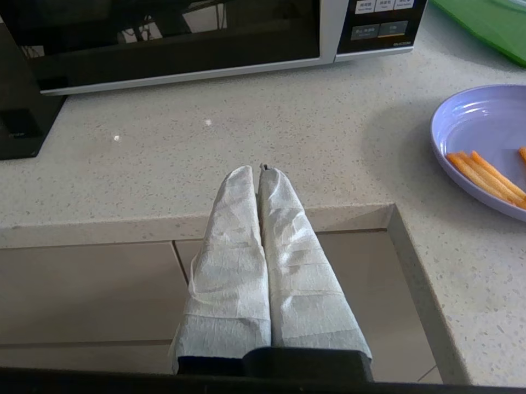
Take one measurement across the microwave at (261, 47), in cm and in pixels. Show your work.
True span: about 49.7 cm
Opposite edges: (18, 47), (412, 47)
Apparent span = 412 - 18 = 394 px
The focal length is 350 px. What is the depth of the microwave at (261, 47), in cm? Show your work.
Distance from the camera = focal length * true span / apparent span = 350 * 49.7 / 394 = 44.1 cm
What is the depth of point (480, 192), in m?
0.293
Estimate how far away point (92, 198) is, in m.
0.363
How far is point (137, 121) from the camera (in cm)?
43.4
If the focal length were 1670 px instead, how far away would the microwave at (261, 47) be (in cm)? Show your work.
Distance from the camera = focal length * true span / apparent span = 1670 * 49.7 / 394 = 210.7 cm
